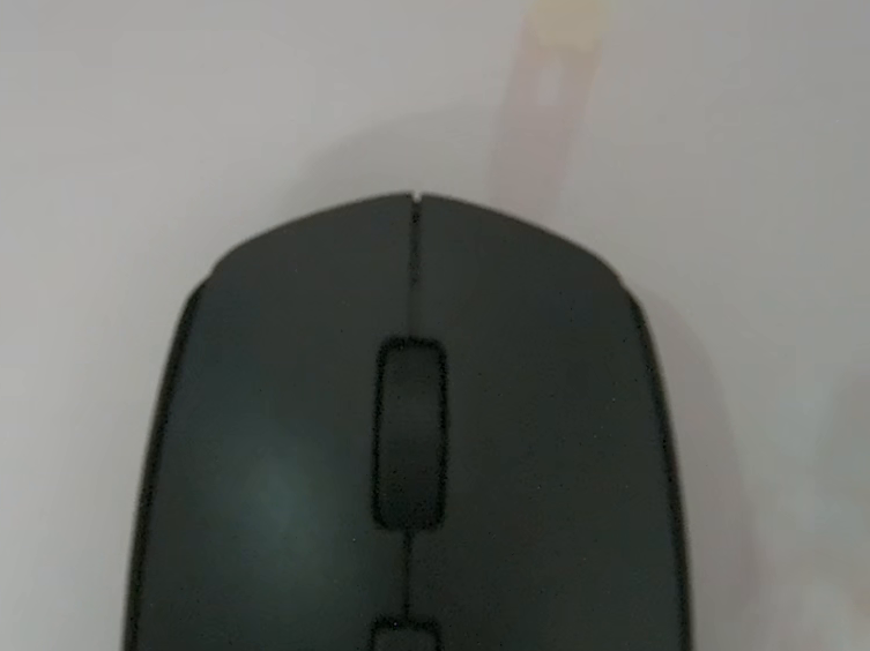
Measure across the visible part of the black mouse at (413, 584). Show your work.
Actual size ≈ 5.7 cm
Opposite edges: (131, 584), (686, 584)
Apparent size = 686 − 131 = 555 px
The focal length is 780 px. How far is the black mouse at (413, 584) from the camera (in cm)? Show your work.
Distance = focal length × actual size ÷ apparent size = 780 × 5.7 ÷ 555 = 8.0 cm
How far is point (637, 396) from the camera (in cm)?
8.5
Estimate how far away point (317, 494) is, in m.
0.08
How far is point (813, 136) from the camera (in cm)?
10.6
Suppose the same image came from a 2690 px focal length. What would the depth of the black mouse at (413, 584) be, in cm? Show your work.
Distance = focal length × actual size ÷ apparent size = 2690 × 5.7 ÷ 555 = 27.6 cm
